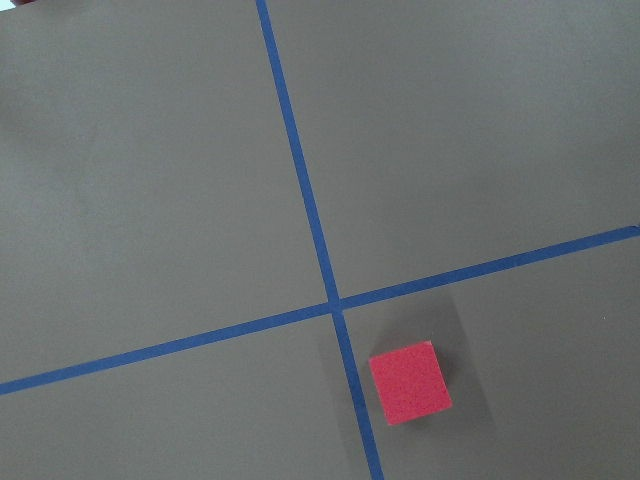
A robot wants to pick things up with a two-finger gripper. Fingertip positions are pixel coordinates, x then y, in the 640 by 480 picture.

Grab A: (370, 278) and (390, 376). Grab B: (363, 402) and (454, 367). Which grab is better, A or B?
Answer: B

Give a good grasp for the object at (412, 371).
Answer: [[364, 391], [449, 364]]

